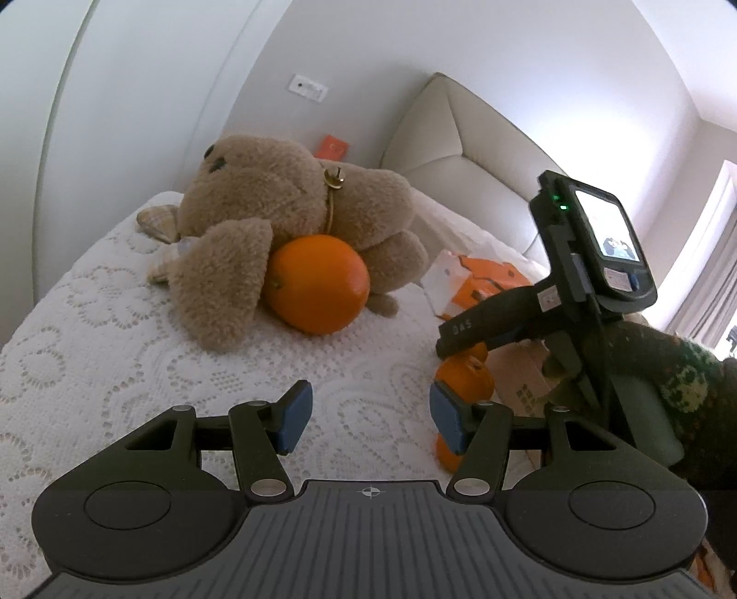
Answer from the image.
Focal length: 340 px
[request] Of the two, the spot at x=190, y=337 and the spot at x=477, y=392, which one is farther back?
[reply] spot at x=477, y=392
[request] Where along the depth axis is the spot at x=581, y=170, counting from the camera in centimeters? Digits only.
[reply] 170
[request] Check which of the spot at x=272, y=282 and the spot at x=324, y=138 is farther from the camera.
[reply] spot at x=324, y=138
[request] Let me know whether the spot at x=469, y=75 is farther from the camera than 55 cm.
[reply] yes
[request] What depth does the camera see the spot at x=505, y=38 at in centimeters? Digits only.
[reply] 126
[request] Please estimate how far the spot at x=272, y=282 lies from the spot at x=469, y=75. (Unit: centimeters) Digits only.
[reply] 169
